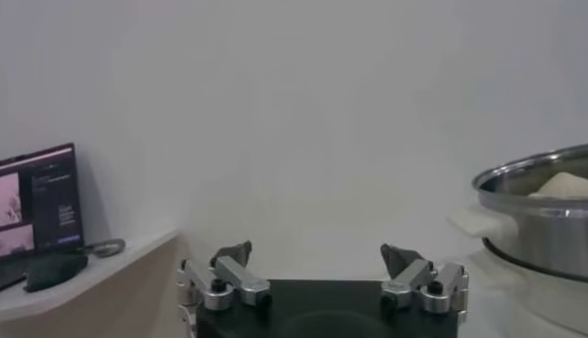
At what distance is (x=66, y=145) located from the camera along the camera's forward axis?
0.841 meters

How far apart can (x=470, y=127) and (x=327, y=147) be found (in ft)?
0.977

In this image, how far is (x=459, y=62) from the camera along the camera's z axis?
653mm

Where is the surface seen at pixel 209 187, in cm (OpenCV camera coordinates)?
(-20.2, 4.5, 79.2)

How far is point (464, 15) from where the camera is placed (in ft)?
2.113

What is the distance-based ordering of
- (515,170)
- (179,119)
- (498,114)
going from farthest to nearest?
(179,119) > (498,114) > (515,170)

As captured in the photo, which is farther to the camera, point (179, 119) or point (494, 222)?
point (179, 119)

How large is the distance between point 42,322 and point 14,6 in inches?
33.05

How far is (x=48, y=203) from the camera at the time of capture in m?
0.843

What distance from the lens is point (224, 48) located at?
753mm

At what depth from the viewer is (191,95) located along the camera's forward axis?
779mm

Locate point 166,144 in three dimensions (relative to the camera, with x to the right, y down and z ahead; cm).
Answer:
(-30.9, -6.0, 80.4)

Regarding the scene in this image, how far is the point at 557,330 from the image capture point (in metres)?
0.307

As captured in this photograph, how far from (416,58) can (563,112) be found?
11.77 inches

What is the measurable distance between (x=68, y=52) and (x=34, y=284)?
58.3cm

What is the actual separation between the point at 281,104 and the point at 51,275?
522 mm

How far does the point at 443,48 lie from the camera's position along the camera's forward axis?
2.158 feet

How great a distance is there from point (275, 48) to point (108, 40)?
1.379 feet

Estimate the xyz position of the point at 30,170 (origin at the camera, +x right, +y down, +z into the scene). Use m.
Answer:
(-0.677, 0.005, 0.859)

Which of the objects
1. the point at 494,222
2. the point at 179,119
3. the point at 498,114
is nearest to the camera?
the point at 494,222

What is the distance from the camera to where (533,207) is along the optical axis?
29.1cm

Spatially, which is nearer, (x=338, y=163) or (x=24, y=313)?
(x=24, y=313)

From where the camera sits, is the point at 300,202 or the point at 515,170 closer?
the point at 515,170
